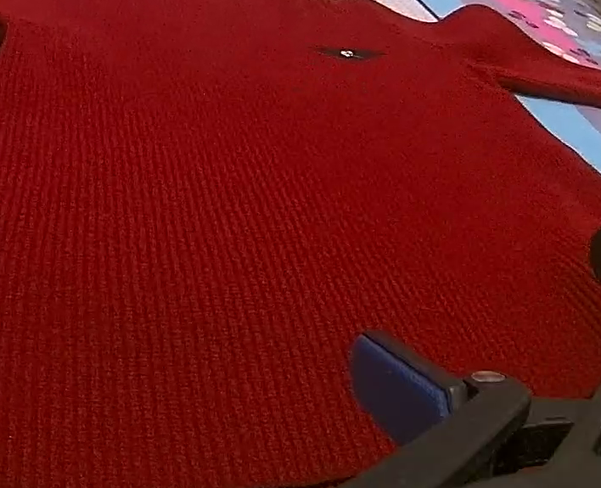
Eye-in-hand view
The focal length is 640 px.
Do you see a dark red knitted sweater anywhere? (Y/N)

Y

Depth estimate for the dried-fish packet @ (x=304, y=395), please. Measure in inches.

Can't see any dried-fish packet

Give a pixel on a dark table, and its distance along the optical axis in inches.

Not in frame

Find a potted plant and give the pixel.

Not in the image

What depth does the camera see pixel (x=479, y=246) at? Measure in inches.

15.6

